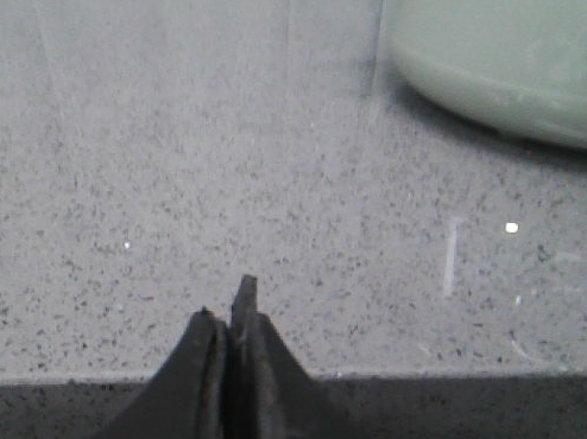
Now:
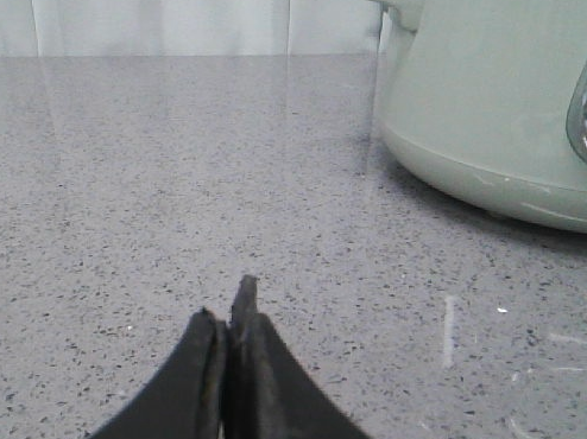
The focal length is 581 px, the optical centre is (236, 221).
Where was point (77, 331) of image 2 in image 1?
[73, 248]
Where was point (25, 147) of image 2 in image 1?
[15, 70]
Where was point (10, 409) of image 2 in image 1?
[4, 323]
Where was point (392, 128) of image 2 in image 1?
[401, 44]
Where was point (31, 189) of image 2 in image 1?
[22, 110]
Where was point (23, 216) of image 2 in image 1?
[14, 137]
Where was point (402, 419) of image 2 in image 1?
[407, 331]
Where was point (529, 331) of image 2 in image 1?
[539, 247]
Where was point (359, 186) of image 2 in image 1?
[364, 108]
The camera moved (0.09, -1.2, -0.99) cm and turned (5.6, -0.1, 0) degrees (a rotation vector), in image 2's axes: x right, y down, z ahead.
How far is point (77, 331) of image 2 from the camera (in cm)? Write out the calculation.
Same point in image 1: (73, 248)
Lens distortion: small
Corrected for the turn = (73, 248) rotated by (-5.6, 0.1, 0) degrees = (73, 305)
Parallax in y = 305 − 331 = -26 px
Pixels from centre = 305 − 221 = 84 px
Depth = (focal length × move down − pixels from centre × move ahead) ÷ parallax = (581 × (-1.2) − 84 × (-0.99)) ÷ (-26) = (-697.2 − (-83.16)) ÷ (-26) = -614.04 ÷ (-26) = 23.6 cm
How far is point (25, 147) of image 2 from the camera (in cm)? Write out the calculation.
Same point in image 1: (15, 70)
Lens distortion: small
Corrected for the turn = (15, 70) rotated by (-5.6, 0.1, 0) degrees = (21, 129)
Parallax in y = 129 − 147 = -18 px
Pixels from centre = 129 − 221 = -92 px
Depth = (focal length × move down − pixels from centre × move ahead) ÷ parallax = (581 × (-1.2) − (-92) × (-0.99)) ÷ (-18) = (-697.2 − 91.08) ÷ (-18) = -788.28 ÷ (-18) = 43.8 cm
